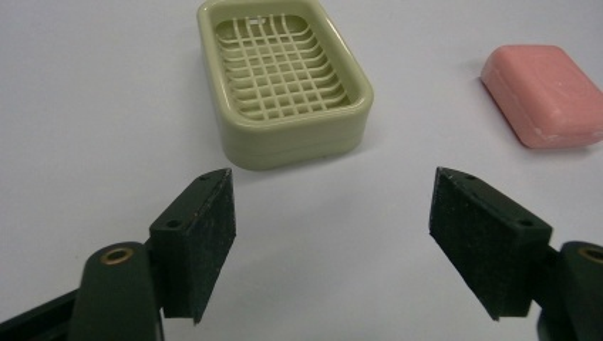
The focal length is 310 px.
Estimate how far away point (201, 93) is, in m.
0.201
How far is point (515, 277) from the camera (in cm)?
6.9
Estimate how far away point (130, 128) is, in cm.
18.0
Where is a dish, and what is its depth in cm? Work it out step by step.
Location: (285, 78)
Opposite edges: (213, 90), (356, 61)
Apparent size = √((356 − 213)² + (90 − 61)²) = 146 px
Real size ≈ 8.5 cm
Depth = focal length × real size / apparent size = 310 × 8.5 / 146 = 18.0 cm
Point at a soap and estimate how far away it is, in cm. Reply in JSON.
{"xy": [545, 95], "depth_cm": 18.8}
